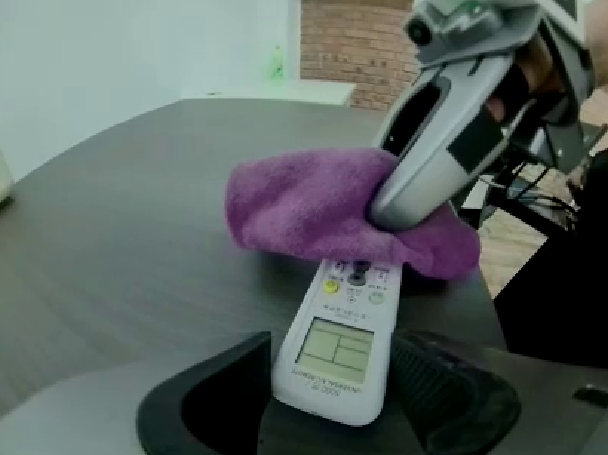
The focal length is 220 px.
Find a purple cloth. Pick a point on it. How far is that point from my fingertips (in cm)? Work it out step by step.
Where the fingertips would meet: at (342, 329), depth ~ 11.0 cm
Purple cloth: at (298, 205), depth ~ 11.9 cm
Ahead = object depth - fingertip depth = 11.9 - 11.0 = 0.9 cm
Right of the fingertips ~ -2.3 cm
Down from the fingertips ~ -6.5 cm
Distance = sqrt(ahead**2 + right**2 + down**2) = sqrt(0.9**2 + (-2.3)**2 + (-6.5)**2) = 7.0 cm
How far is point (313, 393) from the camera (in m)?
0.077
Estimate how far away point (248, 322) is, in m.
0.118
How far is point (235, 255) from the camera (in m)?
0.155
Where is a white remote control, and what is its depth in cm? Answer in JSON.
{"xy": [331, 368], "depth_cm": 8.5}
